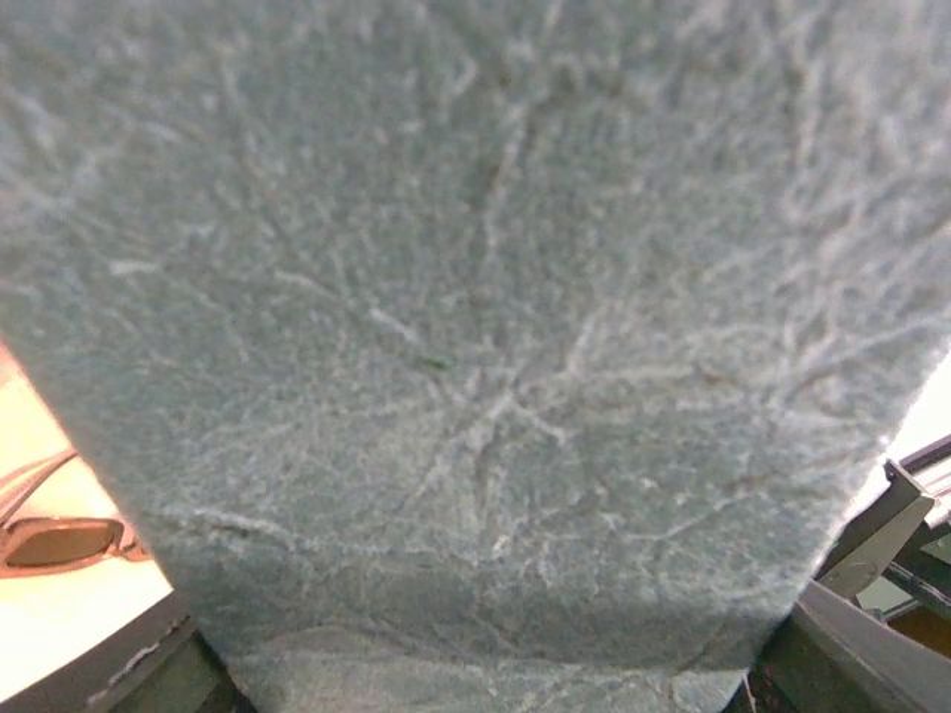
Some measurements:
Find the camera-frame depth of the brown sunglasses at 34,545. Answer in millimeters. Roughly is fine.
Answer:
306 millimetres.
